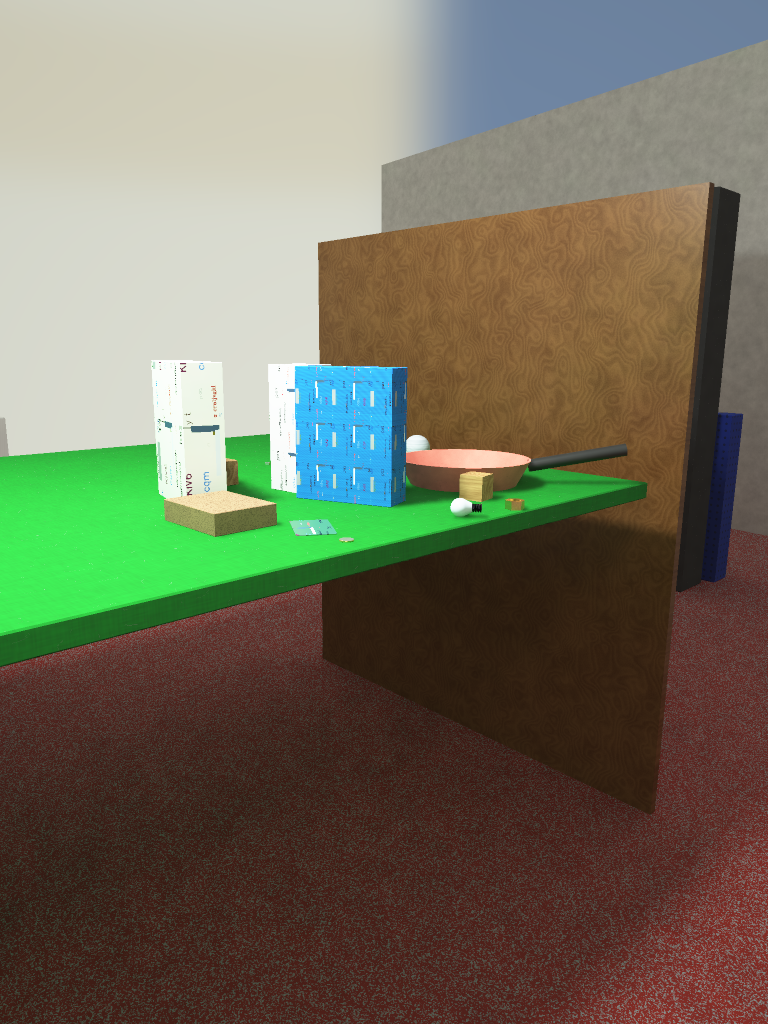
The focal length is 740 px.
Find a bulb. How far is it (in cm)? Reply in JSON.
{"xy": [464, 507], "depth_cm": 105.7}
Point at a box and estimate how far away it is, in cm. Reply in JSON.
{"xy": [189, 427], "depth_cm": 106.6}
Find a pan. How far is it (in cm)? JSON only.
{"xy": [490, 459], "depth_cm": 143.1}
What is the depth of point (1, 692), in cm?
213.9
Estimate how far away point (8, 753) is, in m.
1.818
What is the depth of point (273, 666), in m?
2.327
